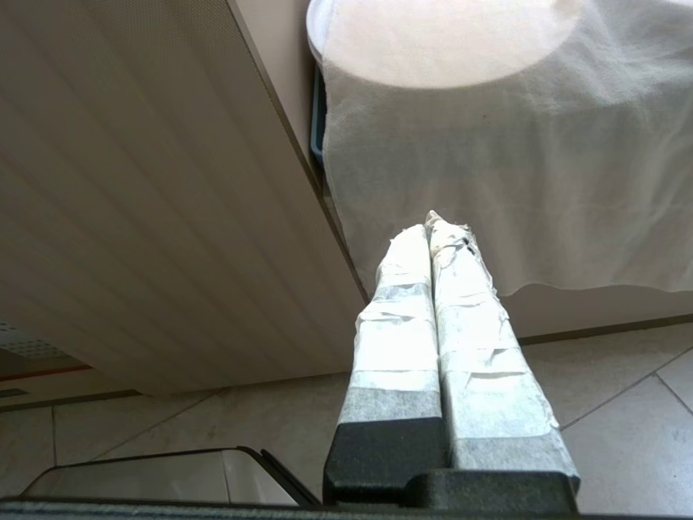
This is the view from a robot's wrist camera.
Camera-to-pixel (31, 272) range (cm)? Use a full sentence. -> The distance from the camera to pixel (31, 272) is 47.7 cm.
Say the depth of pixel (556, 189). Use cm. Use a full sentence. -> Pixel (556, 189) appears at a camera distance of 38.7 cm.
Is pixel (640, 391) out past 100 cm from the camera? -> No.
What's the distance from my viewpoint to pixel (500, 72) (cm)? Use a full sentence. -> The camera is separated from pixel (500, 72) by 33.6 cm.
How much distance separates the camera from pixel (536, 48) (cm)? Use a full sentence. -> The z-distance from the camera to pixel (536, 48) is 34.2 cm.
